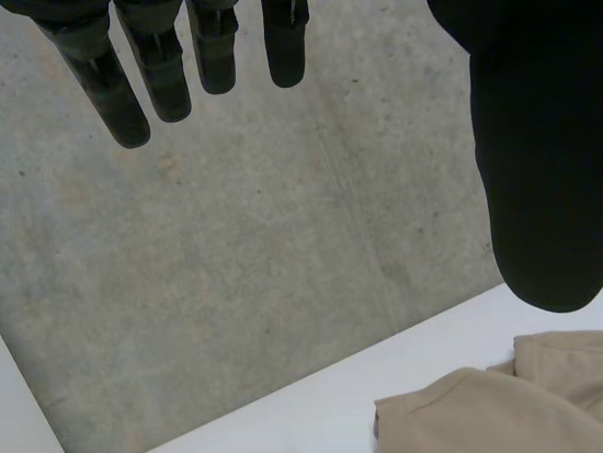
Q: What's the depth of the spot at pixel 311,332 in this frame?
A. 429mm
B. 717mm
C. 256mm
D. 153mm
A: B.
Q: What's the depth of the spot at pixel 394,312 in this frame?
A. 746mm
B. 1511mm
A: A.
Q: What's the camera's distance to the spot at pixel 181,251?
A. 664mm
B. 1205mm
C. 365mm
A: A.
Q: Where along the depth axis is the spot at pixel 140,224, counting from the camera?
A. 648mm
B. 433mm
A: A.
